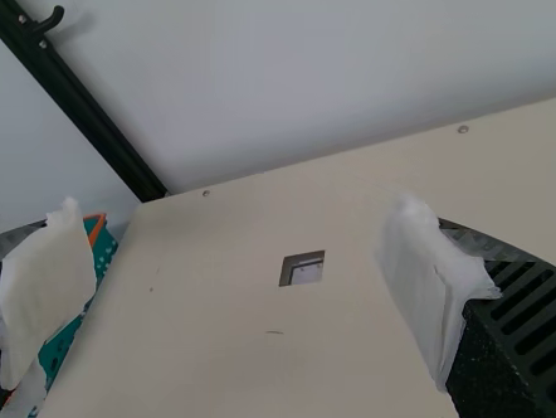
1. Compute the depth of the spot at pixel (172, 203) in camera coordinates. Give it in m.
0.914 m from the camera.
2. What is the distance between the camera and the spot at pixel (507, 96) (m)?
Close to 0.730 m.
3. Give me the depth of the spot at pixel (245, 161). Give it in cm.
I'd say 91.1 cm.
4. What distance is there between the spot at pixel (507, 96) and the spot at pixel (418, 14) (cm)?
My estimate is 18.3 cm.
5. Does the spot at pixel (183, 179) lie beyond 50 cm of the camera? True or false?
True
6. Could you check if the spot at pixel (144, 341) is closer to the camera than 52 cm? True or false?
False
